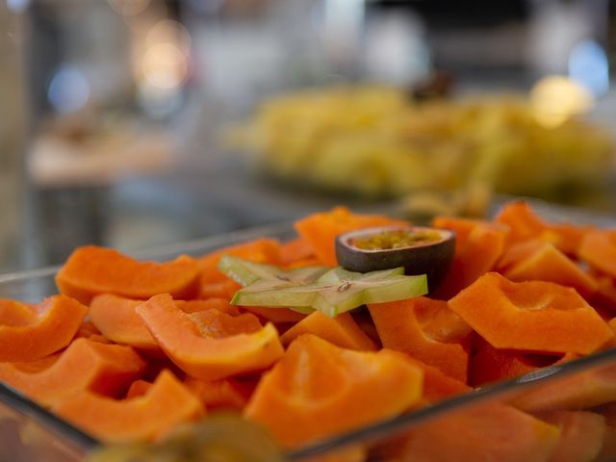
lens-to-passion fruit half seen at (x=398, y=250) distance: 0.621 metres.
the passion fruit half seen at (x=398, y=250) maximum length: 0.052 metres.
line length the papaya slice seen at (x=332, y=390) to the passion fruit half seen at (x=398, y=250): 0.118 metres.
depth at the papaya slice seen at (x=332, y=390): 0.519 metres.
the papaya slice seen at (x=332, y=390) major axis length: 0.064 metres.
